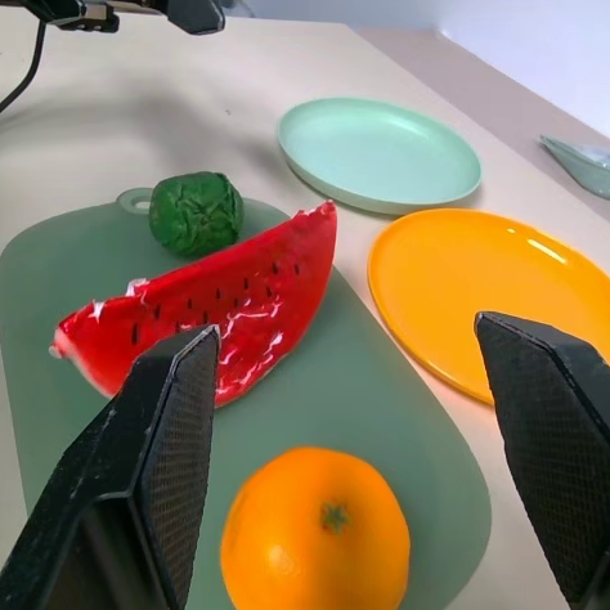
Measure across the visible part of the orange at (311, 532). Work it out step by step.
Physical span: about 7.1 cm
Endpoints: (224, 532), (408, 532)
Span in pixels = 408 - 224 = 184 px
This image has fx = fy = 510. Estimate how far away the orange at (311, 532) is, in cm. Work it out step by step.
Depth = focal length * physical span / span in pixels = 510 * 7.1 / 184 = 19.7 cm
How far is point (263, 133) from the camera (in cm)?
49.6
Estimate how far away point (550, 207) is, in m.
0.493
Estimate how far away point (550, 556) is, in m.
0.075
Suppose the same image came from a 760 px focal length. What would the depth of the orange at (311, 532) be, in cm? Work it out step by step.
Depth = focal length * physical span / span in pixels = 760 * 7.1 / 184 = 29.3 cm
